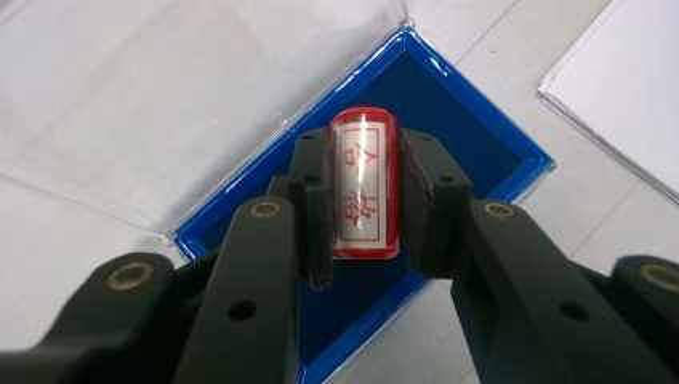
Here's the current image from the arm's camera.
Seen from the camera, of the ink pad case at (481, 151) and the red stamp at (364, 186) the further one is the ink pad case.
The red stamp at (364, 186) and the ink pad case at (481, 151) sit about 6.3cm from each other.
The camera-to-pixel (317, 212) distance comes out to 8.4cm.
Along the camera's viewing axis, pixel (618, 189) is 14.7cm out.
